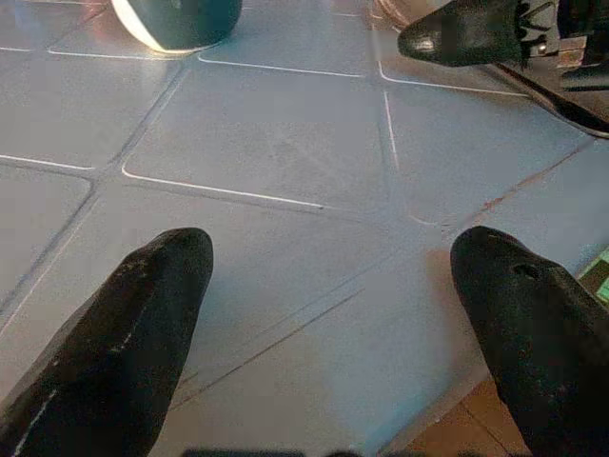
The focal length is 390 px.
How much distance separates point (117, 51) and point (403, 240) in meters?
0.217

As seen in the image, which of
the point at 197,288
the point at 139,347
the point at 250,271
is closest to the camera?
the point at 139,347

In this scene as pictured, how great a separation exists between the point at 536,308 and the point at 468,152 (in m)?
0.107

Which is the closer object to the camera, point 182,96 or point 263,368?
point 263,368

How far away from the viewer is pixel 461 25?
0.171 metres

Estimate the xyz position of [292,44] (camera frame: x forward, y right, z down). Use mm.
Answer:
(240, -11, -114)

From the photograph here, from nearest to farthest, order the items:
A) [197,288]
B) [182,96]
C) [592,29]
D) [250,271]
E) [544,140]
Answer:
[197,288], [250,271], [592,29], [544,140], [182,96]

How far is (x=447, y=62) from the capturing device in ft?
0.602

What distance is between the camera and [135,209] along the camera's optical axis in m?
0.134

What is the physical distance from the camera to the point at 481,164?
0.508 ft

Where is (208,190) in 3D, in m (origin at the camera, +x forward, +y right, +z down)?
(0.142, -0.037, -0.013)

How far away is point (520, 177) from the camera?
0.149 metres

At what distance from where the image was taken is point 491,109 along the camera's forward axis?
0.184m

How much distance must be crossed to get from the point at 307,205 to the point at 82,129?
11.4 cm

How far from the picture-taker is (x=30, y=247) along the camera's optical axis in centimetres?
12.1

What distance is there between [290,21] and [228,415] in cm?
26.1

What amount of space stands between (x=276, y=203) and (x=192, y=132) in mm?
61

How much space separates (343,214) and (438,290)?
41mm

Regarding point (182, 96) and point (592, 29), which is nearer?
point (592, 29)

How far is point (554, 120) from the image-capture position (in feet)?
0.576

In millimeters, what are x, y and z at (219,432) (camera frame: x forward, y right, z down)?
(85, -20, 46)

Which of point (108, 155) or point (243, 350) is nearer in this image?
point (243, 350)

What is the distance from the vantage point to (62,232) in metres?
0.126
